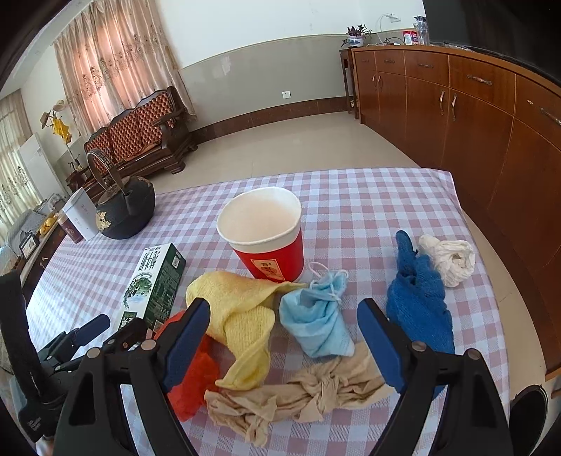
Query: What's the range from the camera to the scrunched white tissue seen at column 451, row 258 in millimeters?
Result: 154 mm
Query: Depth estimate for the fuzzy dark blue glove seen at column 419, row 298, please. (in millimeters)
Result: 122 mm
Query: Pixel column 282, row 223 nearer to the lens than the knotted tan stocking seen at column 298, row 393?
Result: No
Query: Compute the depth of the round paper cup seen at column 263, row 232 in camera coordinates. (in millimeters)
Result: 162 mm
